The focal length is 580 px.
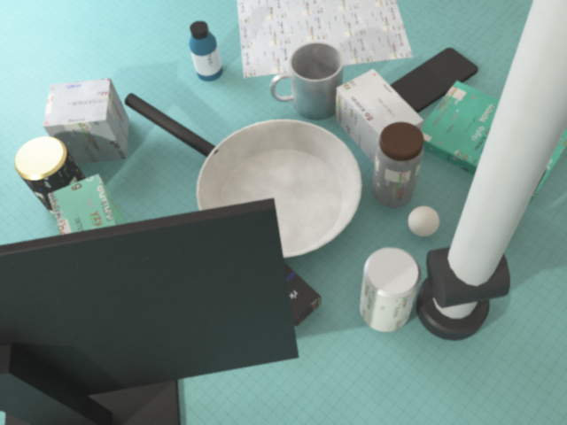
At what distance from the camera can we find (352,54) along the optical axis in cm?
102.8

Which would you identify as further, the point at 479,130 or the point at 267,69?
the point at 267,69

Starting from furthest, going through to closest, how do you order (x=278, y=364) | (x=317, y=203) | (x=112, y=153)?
(x=112, y=153) → (x=317, y=203) → (x=278, y=364)

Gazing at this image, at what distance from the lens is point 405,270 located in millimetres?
677

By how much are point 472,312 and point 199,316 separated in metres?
0.384

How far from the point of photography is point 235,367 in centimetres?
65.5

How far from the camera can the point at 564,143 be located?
87.1cm

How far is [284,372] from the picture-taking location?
74.9 cm

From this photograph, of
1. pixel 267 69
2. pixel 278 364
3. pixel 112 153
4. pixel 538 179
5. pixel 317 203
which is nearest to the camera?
pixel 538 179

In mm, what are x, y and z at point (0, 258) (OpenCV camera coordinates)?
(-184, 30, 379)

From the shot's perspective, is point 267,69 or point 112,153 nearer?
point 112,153

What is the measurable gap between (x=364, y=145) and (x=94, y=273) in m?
0.570

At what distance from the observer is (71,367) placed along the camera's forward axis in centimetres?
57.1

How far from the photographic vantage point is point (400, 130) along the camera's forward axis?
2.521 feet

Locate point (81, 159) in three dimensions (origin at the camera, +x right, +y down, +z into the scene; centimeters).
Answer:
(-32.5, -8.5, 93.5)

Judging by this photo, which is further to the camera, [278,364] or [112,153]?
[112,153]

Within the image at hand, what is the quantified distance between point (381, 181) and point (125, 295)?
45.6cm

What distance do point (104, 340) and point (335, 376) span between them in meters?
0.326

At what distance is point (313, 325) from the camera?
778mm

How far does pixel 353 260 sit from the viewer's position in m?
0.823

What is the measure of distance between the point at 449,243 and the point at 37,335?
1.830 feet

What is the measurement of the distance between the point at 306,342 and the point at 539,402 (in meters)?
0.294

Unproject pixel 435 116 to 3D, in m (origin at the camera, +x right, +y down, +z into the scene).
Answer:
(0.239, -0.151, 0.915)
